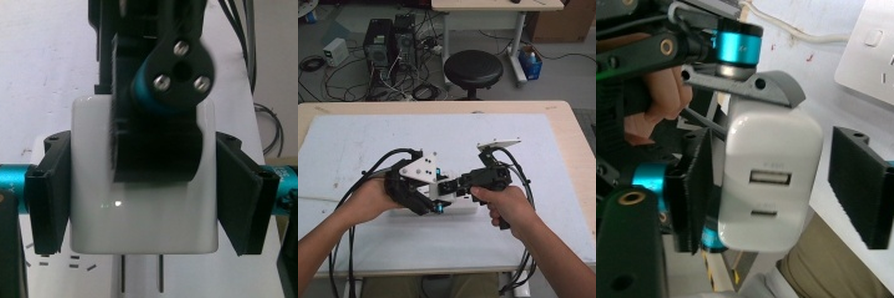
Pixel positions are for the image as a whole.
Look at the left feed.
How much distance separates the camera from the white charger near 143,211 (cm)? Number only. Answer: 9.0
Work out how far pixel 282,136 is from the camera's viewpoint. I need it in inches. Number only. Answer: 42.1
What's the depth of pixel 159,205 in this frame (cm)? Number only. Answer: 9.1
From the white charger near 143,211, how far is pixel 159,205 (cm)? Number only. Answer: 0.6
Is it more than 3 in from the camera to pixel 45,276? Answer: Yes.
